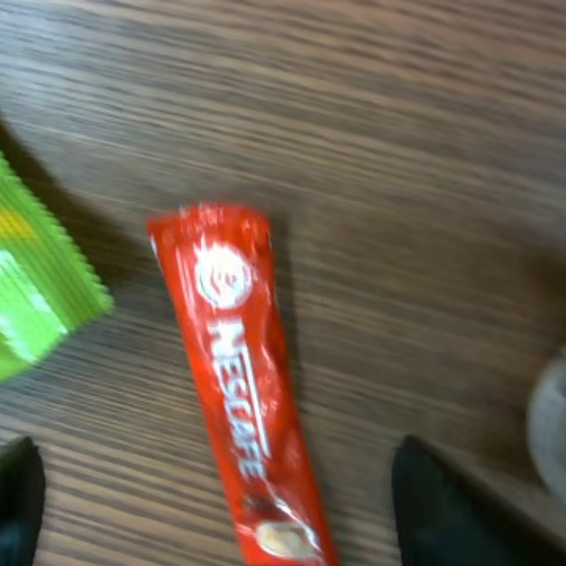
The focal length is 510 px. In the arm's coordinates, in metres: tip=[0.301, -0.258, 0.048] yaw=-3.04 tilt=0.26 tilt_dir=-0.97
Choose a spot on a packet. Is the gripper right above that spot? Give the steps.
Packet: pixel (211, 238)
Spot straight below the gripper: (243, 369)
Offset right in the picture: about -0.009 m
Offset up in the picture: about 0.036 m
Picture right, in the arm's axes = (cos(yaw), sin(yaw)) = (cos(-3.04), sin(-3.04)) = (-0.995, -0.101)
Picture up, in the arm's axes = (-sin(yaw), cos(yaw)) = (0.101, -0.995)
Move = offset right * picture right + offset up * picture up = -0.009 * (-0.995, -0.101) + 0.036 * (0.101, -0.995) = (0.013, -0.035) m
New position = tip + move = (0.301, -0.258) + (0.013, -0.035) = (0.314, -0.293) m
Distance to move = sqrt(0.013^2 + (-0.035)^2) = 0.037 m
Lined up (within 0.02 m)? 0.037 >= 0.02, so no
